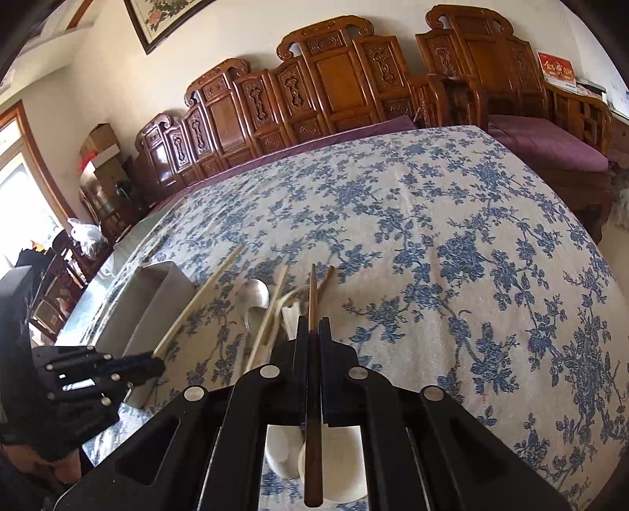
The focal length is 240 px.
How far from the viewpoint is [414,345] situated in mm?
167

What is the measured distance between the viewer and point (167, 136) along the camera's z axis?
53.49 inches

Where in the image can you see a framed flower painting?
[165,15]

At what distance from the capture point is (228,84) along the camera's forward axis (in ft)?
3.477

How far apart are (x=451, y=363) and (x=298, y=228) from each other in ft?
0.853

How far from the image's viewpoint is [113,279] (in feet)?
1.778

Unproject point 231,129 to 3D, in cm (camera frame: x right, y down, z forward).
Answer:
(-48.9, -81.5, 122.8)

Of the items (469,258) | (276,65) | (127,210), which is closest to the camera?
(469,258)

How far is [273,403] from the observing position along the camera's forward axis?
0.224 ft

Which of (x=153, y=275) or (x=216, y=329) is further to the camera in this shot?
(x=153, y=275)

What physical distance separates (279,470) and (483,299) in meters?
0.208

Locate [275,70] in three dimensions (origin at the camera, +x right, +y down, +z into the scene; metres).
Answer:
(-0.201, -1.049, 0.979)

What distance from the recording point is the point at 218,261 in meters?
0.357

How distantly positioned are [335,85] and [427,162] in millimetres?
942

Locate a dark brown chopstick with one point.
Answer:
(313, 298)

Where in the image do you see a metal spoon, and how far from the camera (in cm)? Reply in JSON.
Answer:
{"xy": [256, 295], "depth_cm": 25.3}

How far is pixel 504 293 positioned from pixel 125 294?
19.25 inches

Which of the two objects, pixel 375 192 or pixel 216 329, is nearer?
pixel 216 329

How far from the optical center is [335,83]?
956 millimetres

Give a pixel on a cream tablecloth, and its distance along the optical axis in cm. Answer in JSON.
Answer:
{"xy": [451, 244], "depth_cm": 22.2}

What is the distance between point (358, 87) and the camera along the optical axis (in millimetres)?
935
